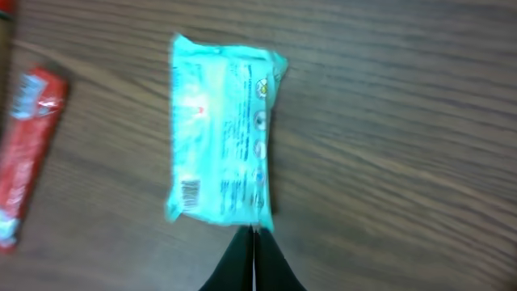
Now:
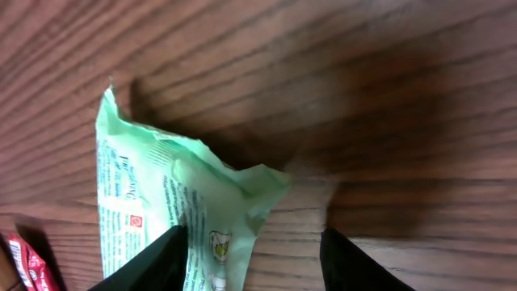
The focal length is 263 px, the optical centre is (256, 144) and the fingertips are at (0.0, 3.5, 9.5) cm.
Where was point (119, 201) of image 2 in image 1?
[190, 99]
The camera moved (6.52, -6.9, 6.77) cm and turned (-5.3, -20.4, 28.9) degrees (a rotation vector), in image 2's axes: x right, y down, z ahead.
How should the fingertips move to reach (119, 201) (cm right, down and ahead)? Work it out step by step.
Same point in image 1: (190, 99)
Lens distortion: small
With the camera's turn undone = (190, 99) rotated by (5.3, 20.4, -28.9) degrees = (262, 90)
Parallax in x = 262 - 119 = 143 px
Pixels from centre = 262 - 256 = 6 px
Depth = (focal length * move right - pixels from centre * move ahead) / parallax = (263 * 6.52 - 6 * 6.77) / 143 = (1714.76 - 40.62) / 143 = 1674.14 / 143 = 11.7 cm
Right of the camera = (x - centre x) * depth / focal length = (119 - 256) * 11.7 / 263 = -6.1 cm
Down from the camera = (y - centre y) * depth / focal length = (201 - 144) * 11.7 / 263 = 2.5 cm
Offset = (right, down, depth) - fingertips = (-6.1, 2.5, 11.7) - (0.0, 3.5, 9.5) = (-6.1, -1.0, 2.2) cm
Between the fingers? no
